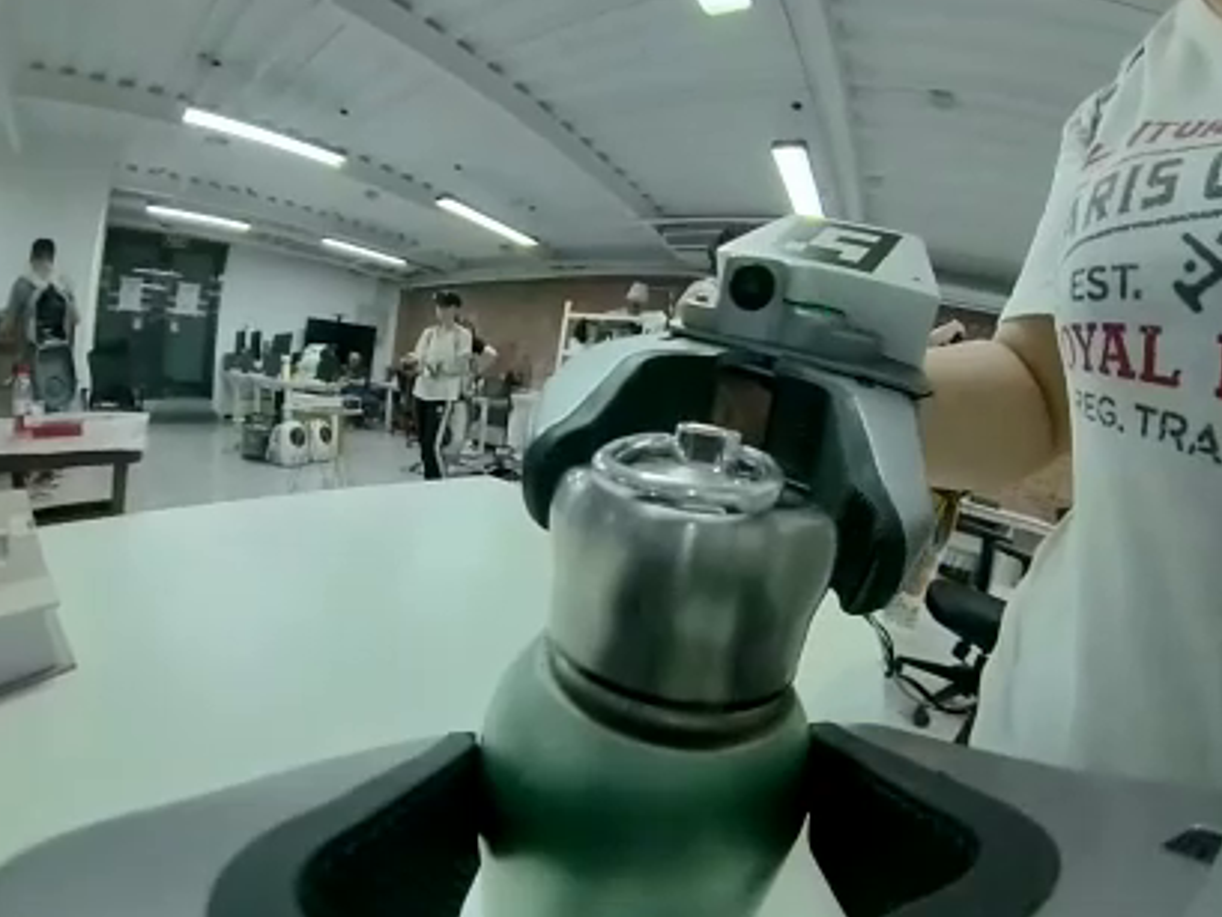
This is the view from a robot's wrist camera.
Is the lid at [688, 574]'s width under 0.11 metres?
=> Yes
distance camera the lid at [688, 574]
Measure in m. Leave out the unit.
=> 0.072
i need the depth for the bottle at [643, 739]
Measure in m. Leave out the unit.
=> 0.078
